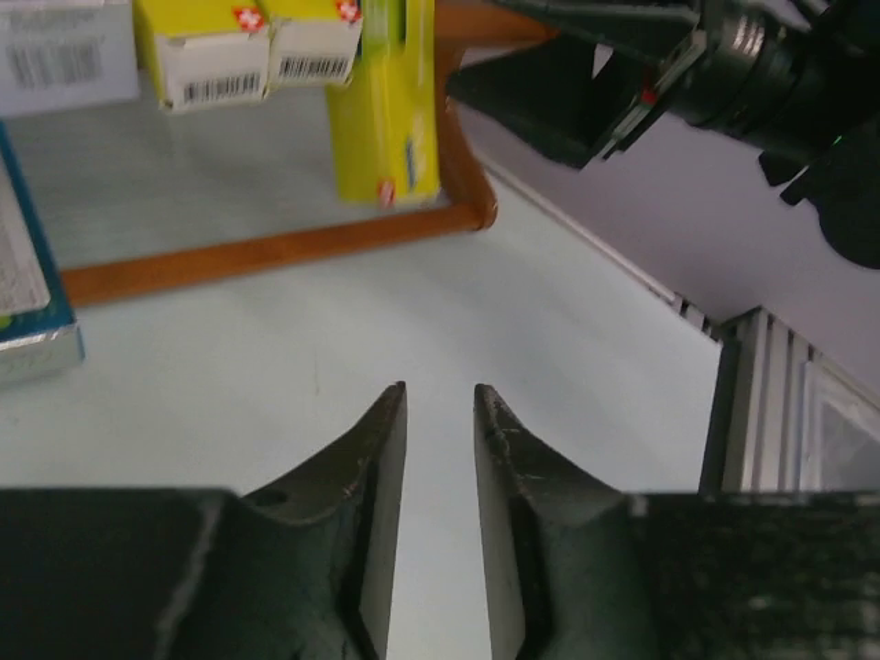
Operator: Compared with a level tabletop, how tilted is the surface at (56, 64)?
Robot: 86 deg
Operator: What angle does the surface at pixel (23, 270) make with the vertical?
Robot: 88 deg
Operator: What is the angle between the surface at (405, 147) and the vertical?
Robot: 44 deg
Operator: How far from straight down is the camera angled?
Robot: 34 deg
